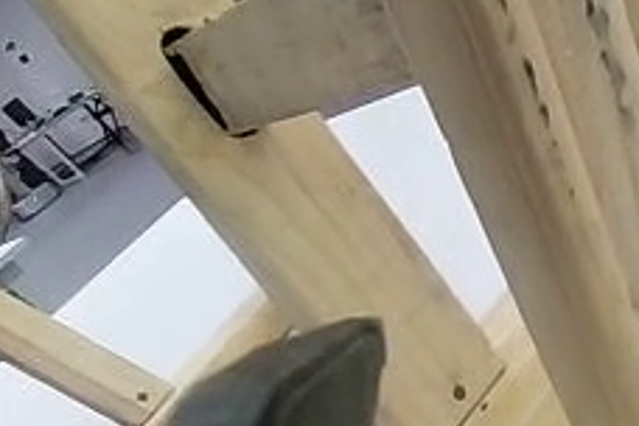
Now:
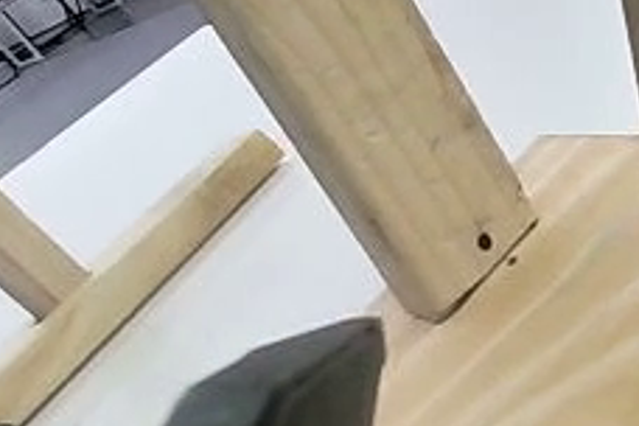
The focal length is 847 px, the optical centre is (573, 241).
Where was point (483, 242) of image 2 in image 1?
[458, 393]
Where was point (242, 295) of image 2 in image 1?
out of view
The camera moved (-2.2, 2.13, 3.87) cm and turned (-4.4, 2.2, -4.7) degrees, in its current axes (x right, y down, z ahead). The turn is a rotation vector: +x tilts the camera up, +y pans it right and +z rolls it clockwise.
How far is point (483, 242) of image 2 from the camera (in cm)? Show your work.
In image 1: (458, 393)
Lens distortion: small
Without the rotation = (458, 393) rotated by (4.4, -2.2, 4.7) degrees = (417, 316)
Disparity in y = 316 - 242 = 74 px
Pixels from centre = 316 - 241 = 75 px
Depth = (focal length · move down - pixels from centre · move ahead) / disparity = (847 · 2.13 - 75 · 3.87) / 74 = (1804.11 - 290.25) / 74 = 1513.86 / 74 = 20.5 cm
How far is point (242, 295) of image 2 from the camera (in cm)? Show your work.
In image 1: out of view, so can't triangulate
Depth ≈ 32.1 cm
